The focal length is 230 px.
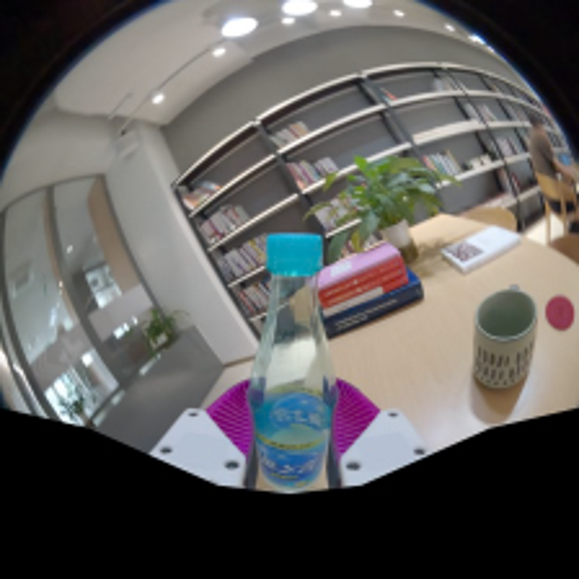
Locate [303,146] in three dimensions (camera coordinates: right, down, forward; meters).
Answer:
(0.116, -1.267, 1.718)

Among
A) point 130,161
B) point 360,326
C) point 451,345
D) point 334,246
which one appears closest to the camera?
point 451,345

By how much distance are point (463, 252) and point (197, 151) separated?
8.563 ft

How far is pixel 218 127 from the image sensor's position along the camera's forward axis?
1892 mm

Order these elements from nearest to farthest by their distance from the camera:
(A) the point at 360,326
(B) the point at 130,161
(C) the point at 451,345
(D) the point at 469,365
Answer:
1. (D) the point at 469,365
2. (C) the point at 451,345
3. (A) the point at 360,326
4. (B) the point at 130,161

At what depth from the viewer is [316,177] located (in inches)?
68.99

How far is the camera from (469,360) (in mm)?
231

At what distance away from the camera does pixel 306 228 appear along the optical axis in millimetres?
2115

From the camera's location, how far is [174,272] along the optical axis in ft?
7.196

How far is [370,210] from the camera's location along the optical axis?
0.575 m

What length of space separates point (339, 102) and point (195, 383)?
3.163 m

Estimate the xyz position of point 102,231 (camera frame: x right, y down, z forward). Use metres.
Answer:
(-2.262, -0.688, 1.905)

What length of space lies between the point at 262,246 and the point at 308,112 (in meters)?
1.436

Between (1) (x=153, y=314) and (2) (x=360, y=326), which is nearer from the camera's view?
(2) (x=360, y=326)

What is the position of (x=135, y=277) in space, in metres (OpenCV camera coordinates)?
(-1.851, -0.130, 2.235)

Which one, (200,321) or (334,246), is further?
(200,321)

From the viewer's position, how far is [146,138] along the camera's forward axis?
1.714 m

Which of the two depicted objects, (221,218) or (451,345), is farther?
(221,218)

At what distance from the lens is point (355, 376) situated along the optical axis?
1.166ft

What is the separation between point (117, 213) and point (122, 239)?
0.361 m

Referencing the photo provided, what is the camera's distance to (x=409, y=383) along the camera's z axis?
27.2 cm

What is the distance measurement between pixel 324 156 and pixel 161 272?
2087mm

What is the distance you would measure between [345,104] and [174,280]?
2532 mm
